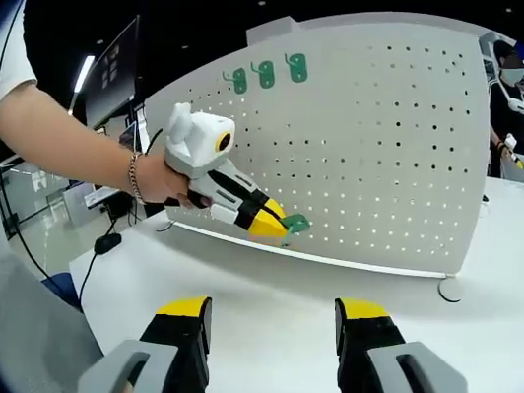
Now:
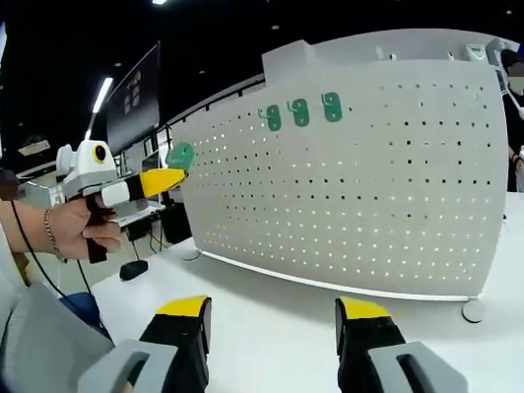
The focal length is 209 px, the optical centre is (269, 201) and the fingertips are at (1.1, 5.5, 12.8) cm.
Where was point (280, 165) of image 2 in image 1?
[244, 128]
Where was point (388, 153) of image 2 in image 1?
[357, 114]
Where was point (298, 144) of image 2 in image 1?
[264, 106]
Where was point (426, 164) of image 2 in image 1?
[399, 128]
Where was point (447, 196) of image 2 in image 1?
[423, 163]
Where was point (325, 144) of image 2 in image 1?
[291, 105]
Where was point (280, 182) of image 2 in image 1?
[245, 146]
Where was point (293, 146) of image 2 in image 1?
[258, 108]
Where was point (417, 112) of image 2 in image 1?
[388, 74]
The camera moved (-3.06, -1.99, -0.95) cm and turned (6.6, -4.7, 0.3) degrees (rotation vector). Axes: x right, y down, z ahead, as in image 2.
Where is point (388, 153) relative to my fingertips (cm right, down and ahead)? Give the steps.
In image 1: (357, 114)
Lens distortion: too large to triangulate
Depth ≈ 24.6 cm
Right of the camera ≈ 16.3 cm
Down from the camera ≈ -6.6 cm
From the fingertips = (right, down, depth) - fingertips = (16.3, -6.6, 24.6) - (1.1, 5.5, 12.8) = (15.2, -12.1, 11.8) cm
Between the fingers? no
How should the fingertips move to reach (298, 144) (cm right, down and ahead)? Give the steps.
In image 1: (264, 106)
Lens distortion: too large to triangulate
Depth ≈ 32.2 cm
Right of the camera ≈ 4.8 cm
Down from the camera ≈ -9.2 cm
From the fingertips = (right, down, depth) - fingertips = (4.8, -9.2, 32.2) - (1.1, 5.5, 12.8) = (3.7, -14.7, 19.4) cm
Between the fingers? no
